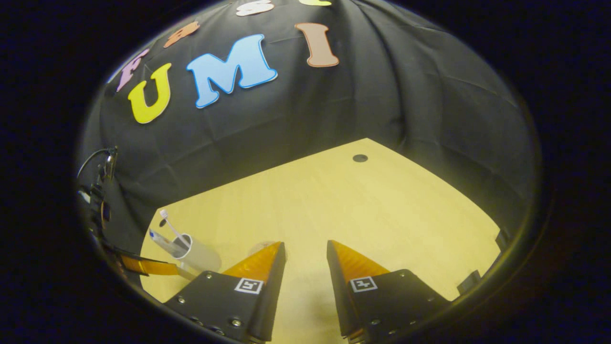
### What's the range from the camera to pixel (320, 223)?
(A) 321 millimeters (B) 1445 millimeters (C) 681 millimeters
A

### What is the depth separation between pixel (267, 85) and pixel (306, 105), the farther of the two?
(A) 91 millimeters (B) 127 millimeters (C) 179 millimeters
A

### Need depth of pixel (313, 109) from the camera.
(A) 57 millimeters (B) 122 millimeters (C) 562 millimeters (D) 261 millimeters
C

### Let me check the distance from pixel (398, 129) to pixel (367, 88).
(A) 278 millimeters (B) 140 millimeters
A

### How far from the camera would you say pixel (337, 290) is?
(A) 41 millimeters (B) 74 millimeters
B

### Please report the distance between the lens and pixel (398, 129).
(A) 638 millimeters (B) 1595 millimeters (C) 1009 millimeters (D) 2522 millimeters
A

